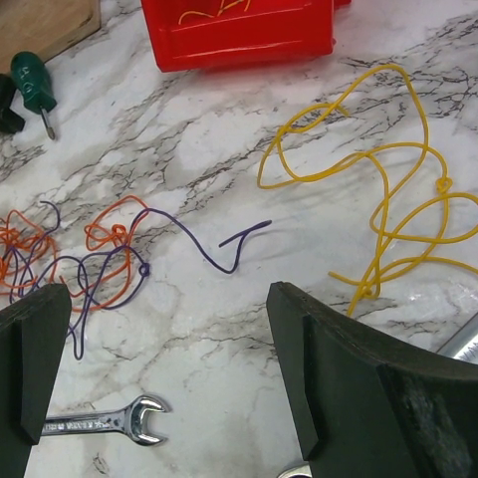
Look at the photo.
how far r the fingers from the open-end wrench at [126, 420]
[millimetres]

The fingertips are 138 mm from the open-end wrench at [126, 420].

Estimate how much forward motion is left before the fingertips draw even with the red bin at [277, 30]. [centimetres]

I'd say 16.1 cm.

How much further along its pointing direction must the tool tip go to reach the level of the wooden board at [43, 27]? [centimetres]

34.0 cm ahead.

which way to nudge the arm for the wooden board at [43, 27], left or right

Confirmed: left.

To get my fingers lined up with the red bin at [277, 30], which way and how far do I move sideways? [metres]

Something like 0.062 m right.

